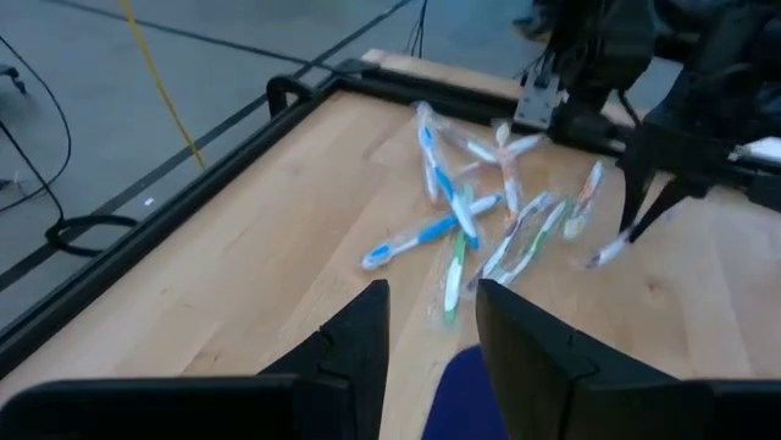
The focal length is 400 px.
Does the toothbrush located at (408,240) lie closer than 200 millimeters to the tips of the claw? No
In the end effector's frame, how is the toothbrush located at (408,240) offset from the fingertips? Right by 3 millimeters, down by 97 millimeters and forward by 274 millimeters
